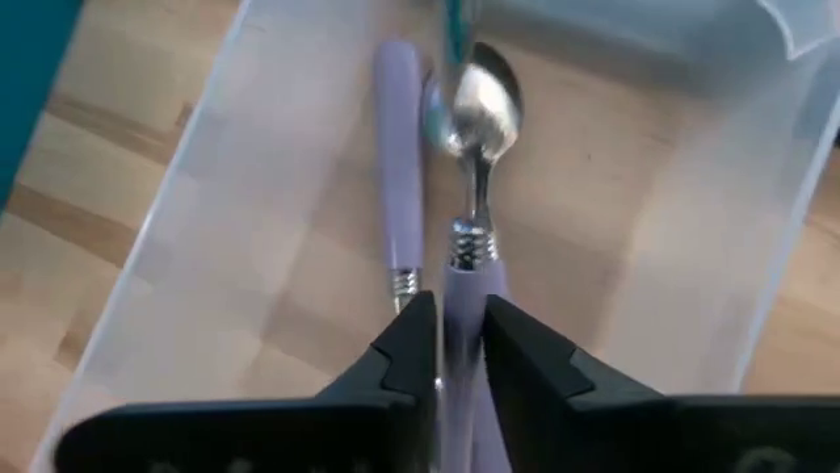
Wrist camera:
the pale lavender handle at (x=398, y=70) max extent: 8.3 centimeters.
